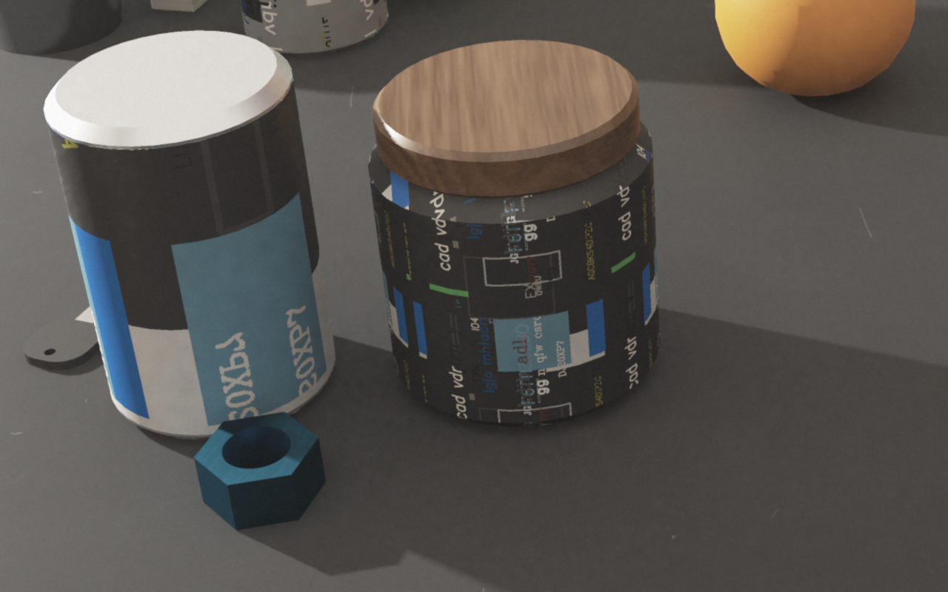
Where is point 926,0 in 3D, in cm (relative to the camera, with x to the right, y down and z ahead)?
(20.2, -13.2, 80.0)

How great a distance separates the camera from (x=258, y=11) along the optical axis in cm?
79.8

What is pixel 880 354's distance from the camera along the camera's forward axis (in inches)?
22.49

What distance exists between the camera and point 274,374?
0.554 m

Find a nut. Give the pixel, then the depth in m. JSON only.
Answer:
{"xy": [260, 471], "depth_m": 0.519}

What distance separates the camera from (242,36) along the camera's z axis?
0.553 m

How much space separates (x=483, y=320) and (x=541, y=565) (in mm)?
76

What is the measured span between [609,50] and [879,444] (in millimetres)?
300

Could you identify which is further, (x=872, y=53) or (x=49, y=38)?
(x=49, y=38)

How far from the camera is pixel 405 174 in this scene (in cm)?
52.0

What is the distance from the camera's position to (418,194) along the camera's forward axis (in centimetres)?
52.0

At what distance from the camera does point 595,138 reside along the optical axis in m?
0.509

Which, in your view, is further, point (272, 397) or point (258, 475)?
point (272, 397)

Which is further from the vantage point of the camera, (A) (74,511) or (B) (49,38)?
(B) (49,38)

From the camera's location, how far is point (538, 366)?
0.536 meters

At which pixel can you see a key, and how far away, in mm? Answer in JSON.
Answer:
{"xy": [63, 343], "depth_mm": 612}

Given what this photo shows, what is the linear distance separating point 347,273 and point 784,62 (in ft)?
0.634

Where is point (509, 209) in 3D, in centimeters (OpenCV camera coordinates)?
(1.0, -2.5, 51.0)

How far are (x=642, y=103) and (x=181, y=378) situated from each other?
0.269 metres
